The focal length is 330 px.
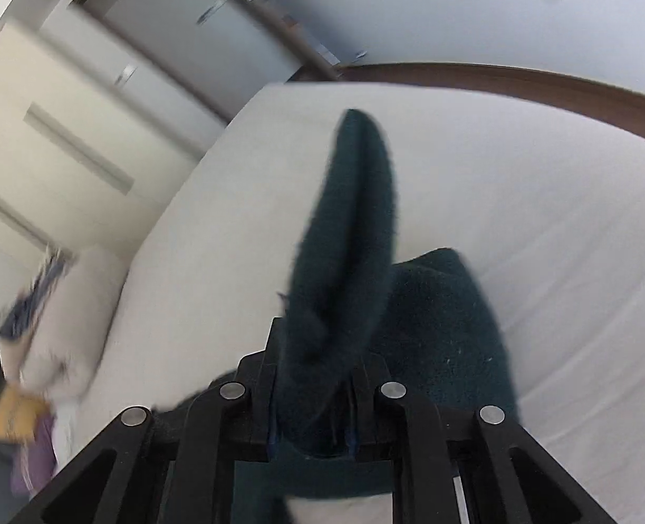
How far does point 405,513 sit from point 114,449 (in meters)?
0.063

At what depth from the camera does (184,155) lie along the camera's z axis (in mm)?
2162

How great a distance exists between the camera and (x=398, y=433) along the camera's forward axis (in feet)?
0.231

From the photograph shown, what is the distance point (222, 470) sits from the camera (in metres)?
0.056

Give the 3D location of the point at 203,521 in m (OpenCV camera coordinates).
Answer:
(-0.020, 0.046, 0.041)

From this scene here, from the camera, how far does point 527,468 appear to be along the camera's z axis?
2.05 inches

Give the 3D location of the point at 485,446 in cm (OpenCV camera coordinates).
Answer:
(3.8, 4.2, 5.9)

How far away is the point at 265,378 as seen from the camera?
0.294 ft

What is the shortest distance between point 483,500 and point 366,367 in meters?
0.055

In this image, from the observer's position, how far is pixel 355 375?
93 millimetres

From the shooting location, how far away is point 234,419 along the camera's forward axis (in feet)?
0.246

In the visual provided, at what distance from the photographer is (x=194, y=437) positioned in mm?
61

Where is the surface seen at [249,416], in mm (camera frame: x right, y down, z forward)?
(-19, 41, 77)

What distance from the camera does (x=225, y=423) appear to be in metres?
0.071
